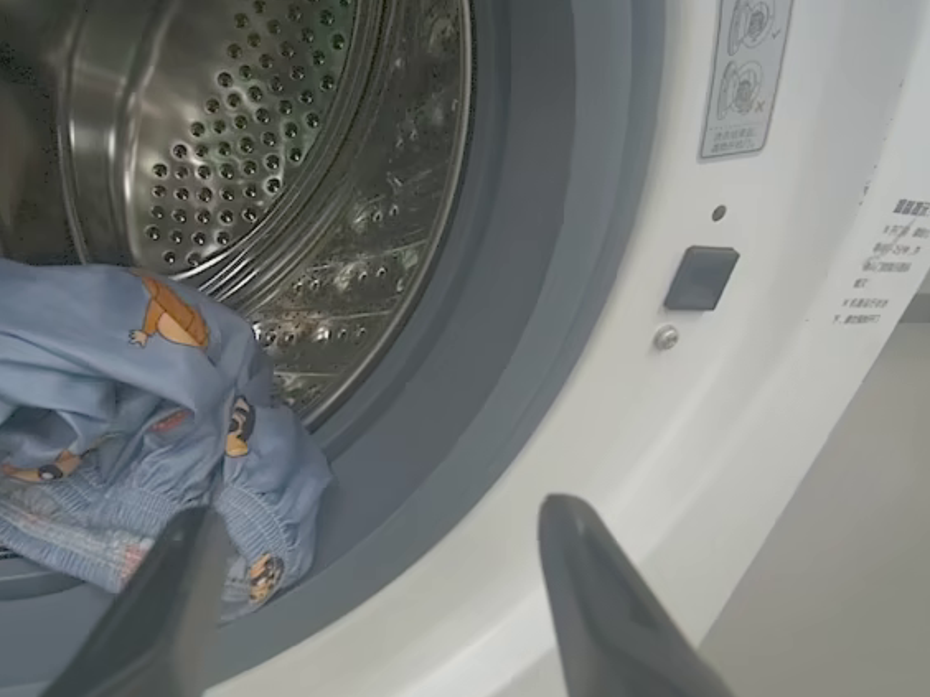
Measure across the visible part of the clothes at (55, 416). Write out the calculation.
Real span ≈ 11.1 cm
Edge pixels: (22, 556), (92, 266)
Span in the image = sqrt((92 - 22)^2 + (556 - 266)^2) = 298 px
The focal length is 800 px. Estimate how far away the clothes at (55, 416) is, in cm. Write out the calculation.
Depth = focal length * real span / span in the image = 800 * 11.1 / 298 = 29.8 cm
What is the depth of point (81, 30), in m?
0.443
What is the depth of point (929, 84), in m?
0.224
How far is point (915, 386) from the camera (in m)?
1.396
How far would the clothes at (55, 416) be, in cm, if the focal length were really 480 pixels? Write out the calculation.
Depth = focal length * real span / span in the image = 480 * 11.1 / 298 = 17.9 cm
